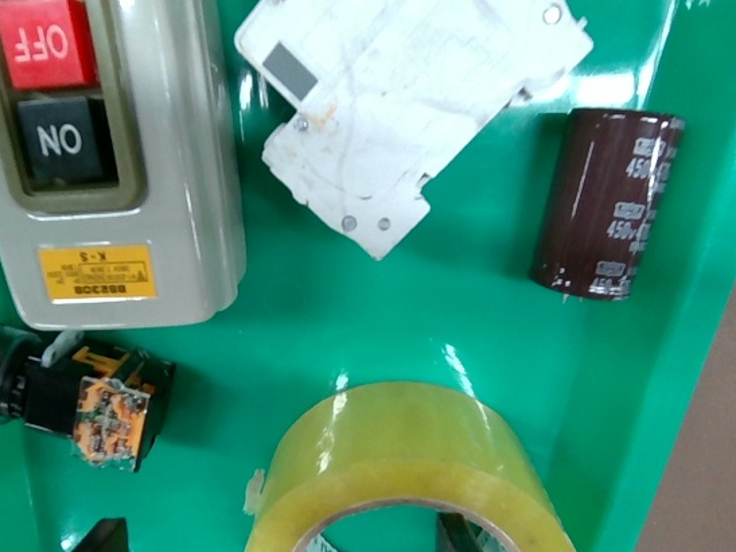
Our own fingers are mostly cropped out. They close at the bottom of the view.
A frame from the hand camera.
Query: Which do the jaws come closer to, the tape or the white breaker at 392,84?
Result: the tape
Query: Which do the jaws come closer to, the green tray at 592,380 or the dark capacitor at 616,155?
Result: the green tray
